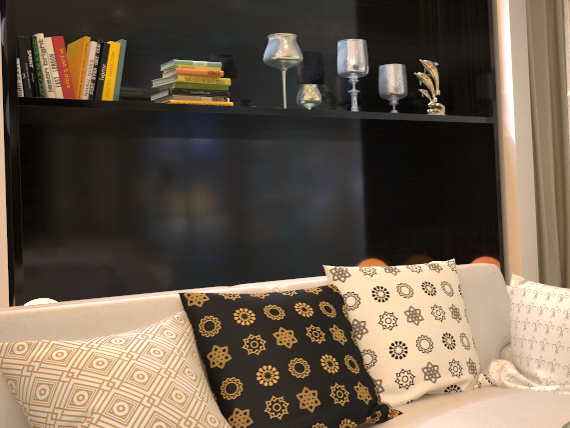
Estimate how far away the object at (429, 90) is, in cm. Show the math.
Edge pixels: (424, 59), (433, 114)
Actual size ≈ 28.9 cm
Size in the image = sqrt((433 - 424)^2 + (114 - 59)^2) = 56 px
Focal length ≈ 890 px
Distance from the camera = focal length * actual size / size in the image = 890 * 28.9 / 56 = 459.3 cm
